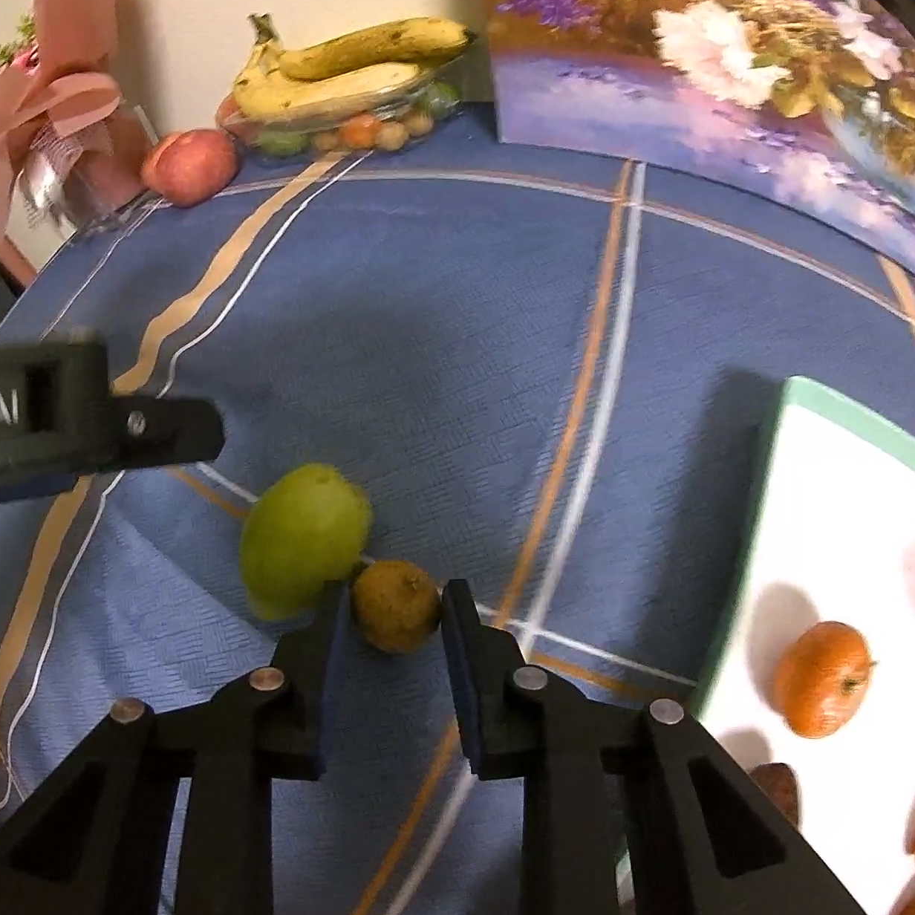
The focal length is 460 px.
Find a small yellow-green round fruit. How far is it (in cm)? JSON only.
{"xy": [304, 537], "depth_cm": 12.6}
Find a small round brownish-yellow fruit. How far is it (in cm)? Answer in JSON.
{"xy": [394, 597], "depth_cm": 12.2}
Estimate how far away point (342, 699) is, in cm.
13.1
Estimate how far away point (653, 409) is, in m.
0.143
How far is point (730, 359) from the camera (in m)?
0.140
